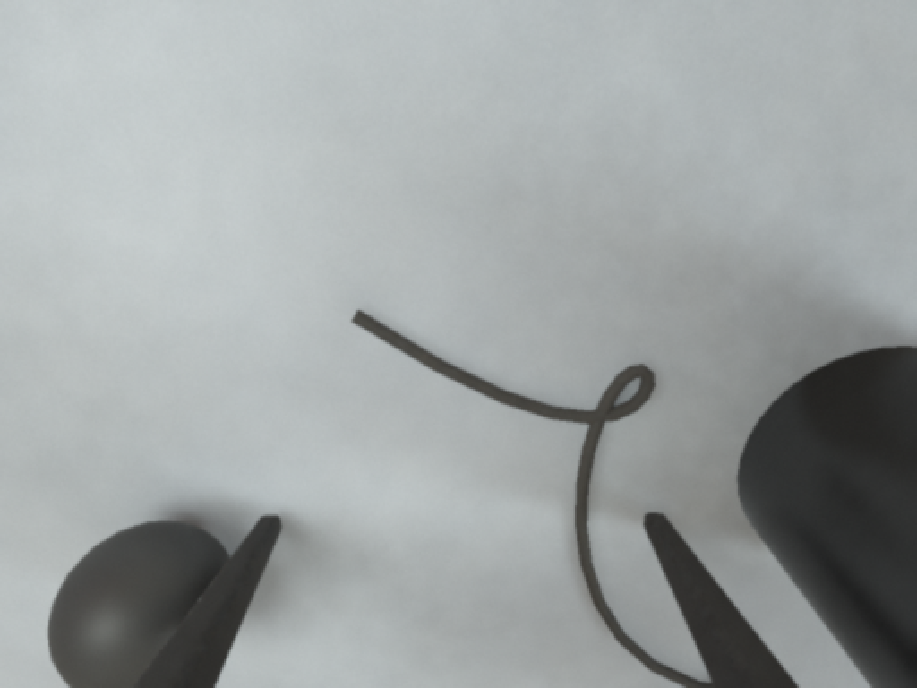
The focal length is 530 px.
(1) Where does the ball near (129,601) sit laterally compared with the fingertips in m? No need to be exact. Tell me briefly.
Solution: Maybe 0.08 metres left.
